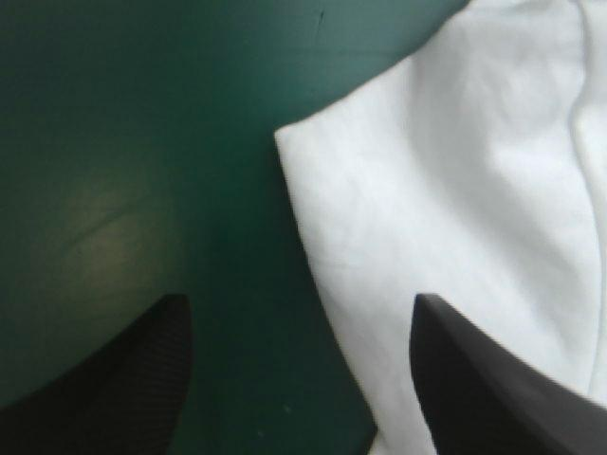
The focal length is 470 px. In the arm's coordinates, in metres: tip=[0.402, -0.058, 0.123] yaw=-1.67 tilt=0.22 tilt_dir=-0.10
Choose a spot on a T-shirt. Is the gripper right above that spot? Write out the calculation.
T-shirt: pixel (455, 209)
Spot straight below the gripper: (304, 282)
Error right in the image ≈ 0.049 m
Error up in the image ≈ 0.023 m
Image right, in the arm's axes = (cos(yaw), sin(yaw)) = (cos(-1.67), sin(-1.67)) = (-0.099, -0.995)
Image up, in the arm's axes = (-sin(yaw), cos(yaw)) = (0.995, -0.099)
Move = error right × image right + error up × image up = 0.049 × (-0.099, -0.995) + 0.023 × (0.995, -0.099) = (0.018, -0.051) m
Goal = tip + move = (0.402, -0.058) + (0.018, -0.051) = (0.420, -0.109) m
Length of the move = √(0.018² + (-0.051)²) = 0.054 m
Lined up (within 0.02 m)? 0.054 ≥ 0.02, so no
